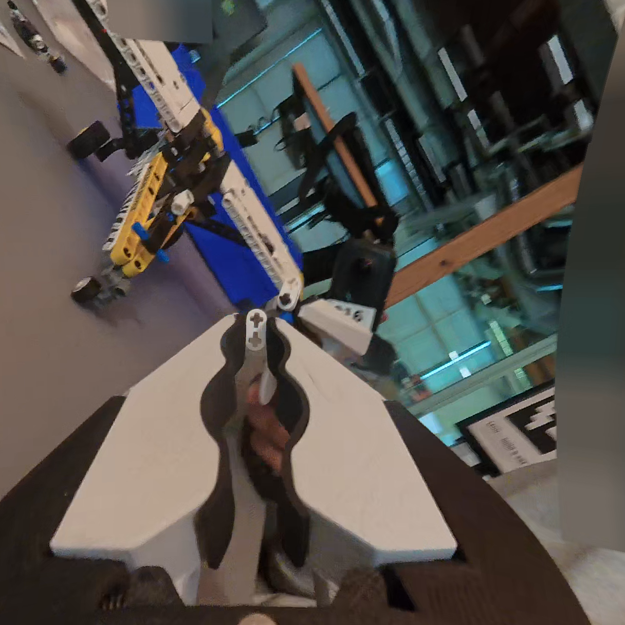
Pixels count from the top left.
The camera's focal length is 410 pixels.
**I need to know: is pixel [509, 65] over 700 cm from the camera? Write 1 for yes and 0 for no.**
0

**What's the camera depth reading for pixel [32, 202]?**
About 21.7 cm

**How far is pixel [431, 277] from me, looking through this camera?**
About 300.7 cm

**From pixel [165, 210], how far is pixel [32, 202]?**
About 7.4 cm

**Which one is closer to the lens, pixel [391, 364] or pixel [343, 571], in this image?**
Pixel [343, 571]

**Which is at less depth: pixel [165, 210] or pixel [330, 172]?**
Pixel [165, 210]

**How long would a straight line from pixel [431, 277] to pixel [509, 65] be?**
About 228.6 cm

**Can you estimate how far pixel [330, 172] is from pixel [391, 364]?**
About 168.2 cm

